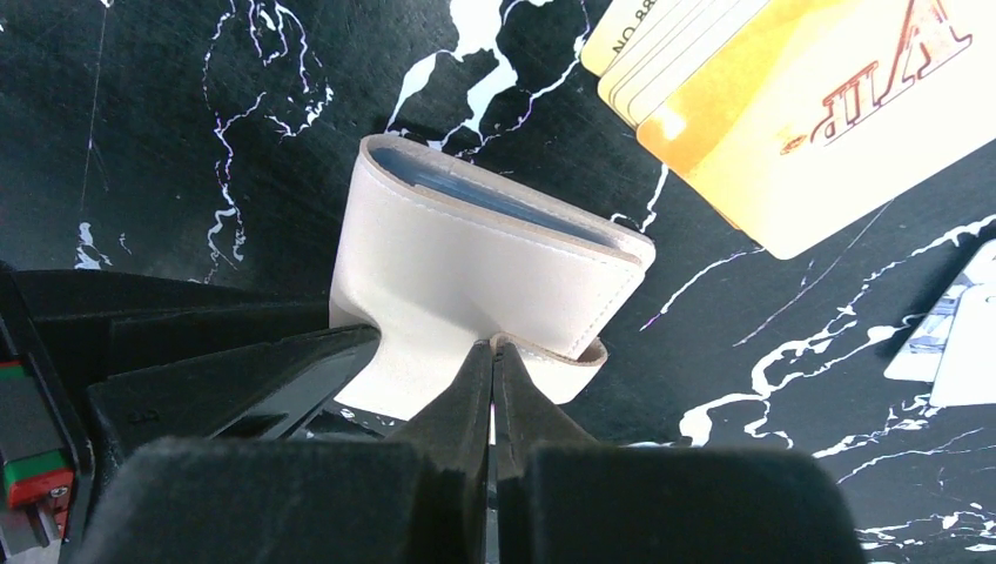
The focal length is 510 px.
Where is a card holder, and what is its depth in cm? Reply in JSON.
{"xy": [475, 261], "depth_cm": 13.4}
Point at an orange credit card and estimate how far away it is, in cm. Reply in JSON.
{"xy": [835, 105], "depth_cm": 9.9}
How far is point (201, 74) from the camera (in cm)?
12.0
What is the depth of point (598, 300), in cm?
13.7
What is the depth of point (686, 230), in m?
0.132
